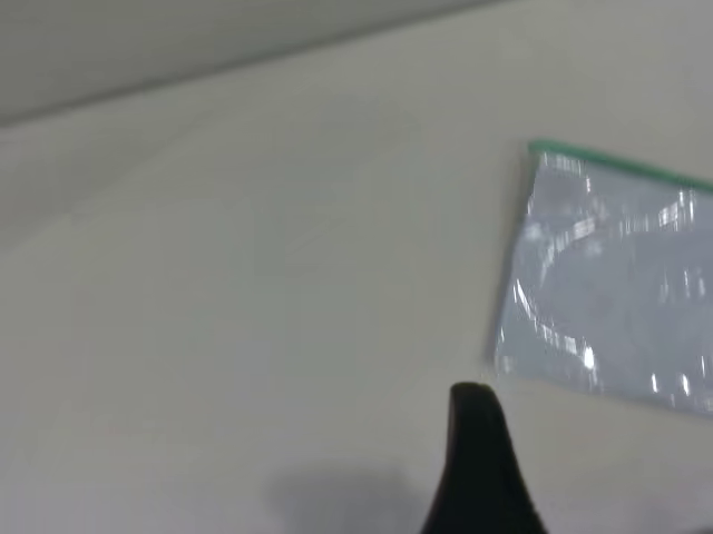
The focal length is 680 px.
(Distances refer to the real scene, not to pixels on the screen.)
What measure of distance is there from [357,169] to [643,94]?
30.3cm

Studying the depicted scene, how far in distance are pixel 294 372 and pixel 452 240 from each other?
197mm

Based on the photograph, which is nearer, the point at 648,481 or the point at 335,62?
the point at 648,481

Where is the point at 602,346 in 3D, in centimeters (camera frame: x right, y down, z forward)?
(21.8, 6.6, 62.9)

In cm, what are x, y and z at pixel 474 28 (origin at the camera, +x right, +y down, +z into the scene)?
(11.5, -26.0, 72.3)

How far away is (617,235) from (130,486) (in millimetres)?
501

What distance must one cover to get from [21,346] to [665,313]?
593mm

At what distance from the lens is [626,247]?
0.655 meters

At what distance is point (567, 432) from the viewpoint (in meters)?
0.609

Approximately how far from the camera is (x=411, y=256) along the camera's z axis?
0.657 m

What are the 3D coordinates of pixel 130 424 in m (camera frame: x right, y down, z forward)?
(-0.207, 0.133, 0.611)

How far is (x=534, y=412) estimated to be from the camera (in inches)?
24.18

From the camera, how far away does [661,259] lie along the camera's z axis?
2.135 ft

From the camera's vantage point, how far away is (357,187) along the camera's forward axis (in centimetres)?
67.5

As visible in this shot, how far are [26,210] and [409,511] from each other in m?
0.455

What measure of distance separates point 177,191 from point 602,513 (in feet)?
1.599

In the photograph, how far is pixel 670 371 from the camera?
0.622 meters

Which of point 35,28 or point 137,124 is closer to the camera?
point 35,28

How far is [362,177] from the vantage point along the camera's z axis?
678mm

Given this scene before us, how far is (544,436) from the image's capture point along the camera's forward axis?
1.994 feet

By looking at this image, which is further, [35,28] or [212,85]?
[212,85]
